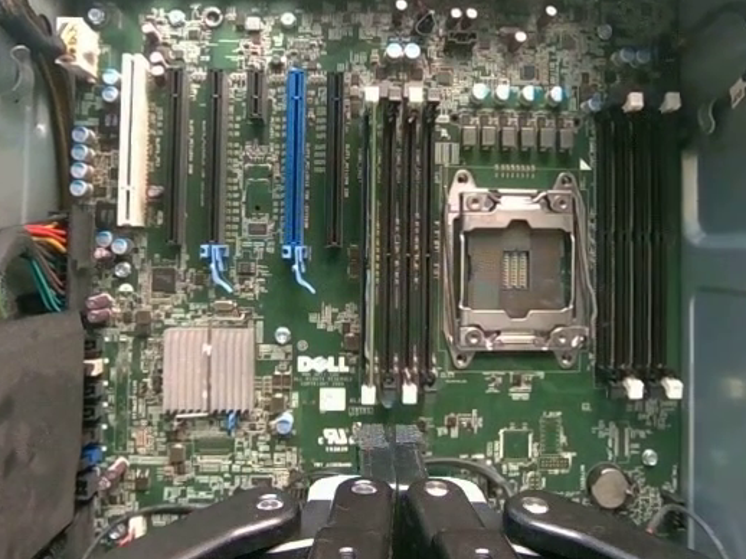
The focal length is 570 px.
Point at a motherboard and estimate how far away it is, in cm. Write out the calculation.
Position in the image: (385, 209)
Opposite edges: (93, 256), (674, 247)
Span in pixels = √((674 − 93)² + (256 − 247)²) = 581 px
Actual span ≈ 30.3 cm
Distance = focal length × actual span ÷ span in pixels = 570 × 30.3 ÷ 581 = 29.7 cm
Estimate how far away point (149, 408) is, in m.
0.290
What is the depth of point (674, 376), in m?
0.292
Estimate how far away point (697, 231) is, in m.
0.298
